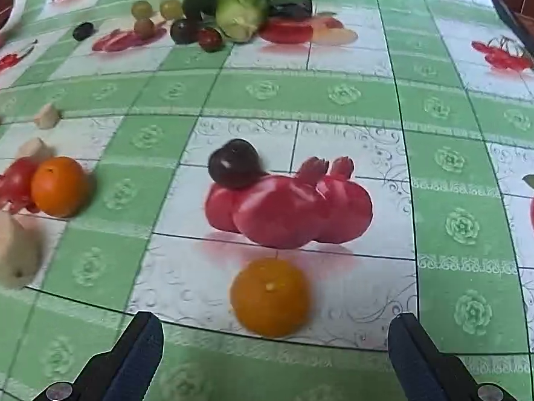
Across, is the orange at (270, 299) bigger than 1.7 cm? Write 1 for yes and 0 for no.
1
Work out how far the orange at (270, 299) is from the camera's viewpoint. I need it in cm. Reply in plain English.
Looks like 14.1 cm.
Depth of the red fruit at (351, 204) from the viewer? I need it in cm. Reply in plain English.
That's 19.1 cm.
